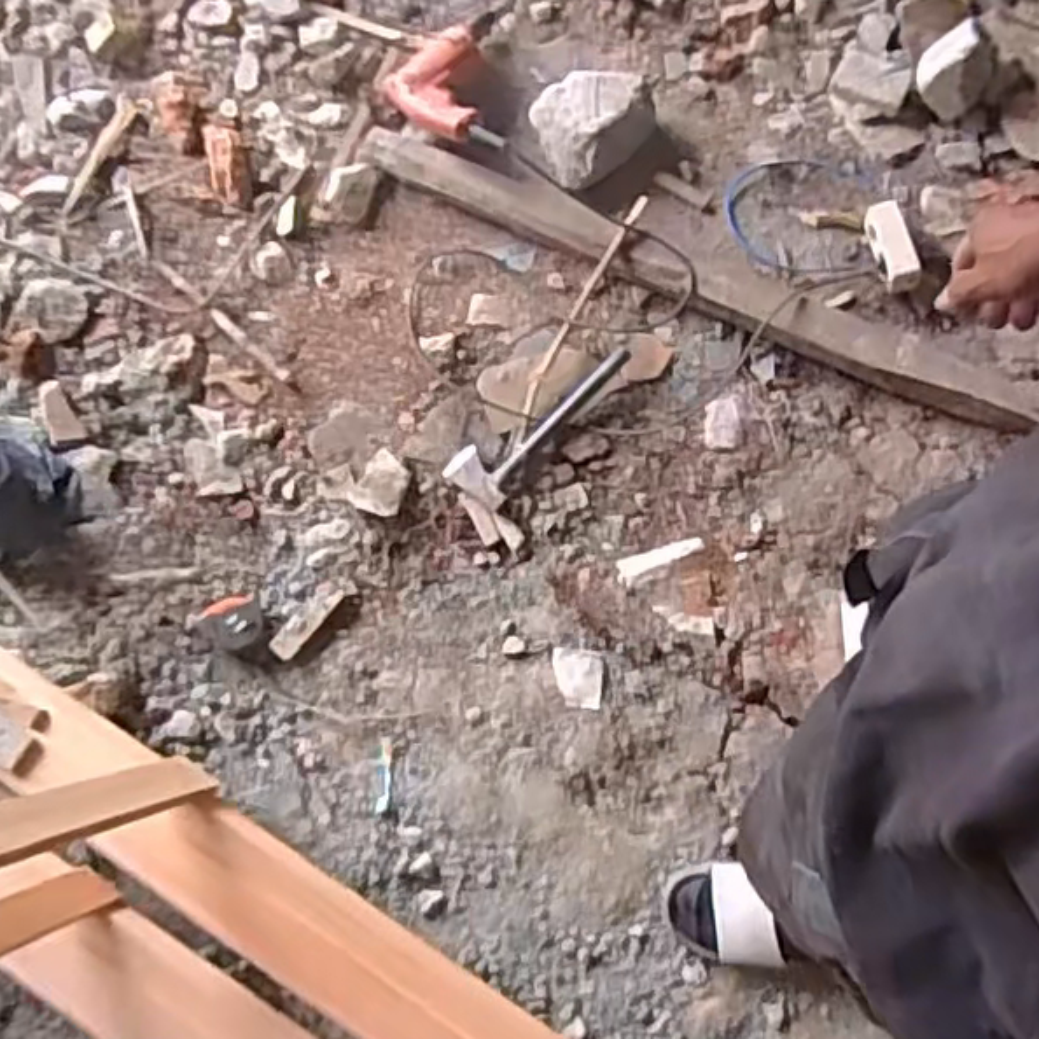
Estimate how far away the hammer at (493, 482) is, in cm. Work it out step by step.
Opposite edges: (621, 347), (482, 505)
Actual size parallel to the image plane ≈ 27.5 cm
Size in the image = √((621 − 482)² + (505 − 347)²) = 210 px
Focal length ≈ 1070 px
Depth = focal length × actual size / size in the image = 1070 × 27.5 / 210 = 140.1 cm
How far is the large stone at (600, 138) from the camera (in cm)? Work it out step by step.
Opposite edges: (529, 123), (657, 123)
Actual size parallel to the image plane ≈ 17.5 cm
Size in the image = 657 − 529 = 128 px
Depth = focal length × actual size / size in the image = 1070 × 17.5 / 128 = 146.3 cm
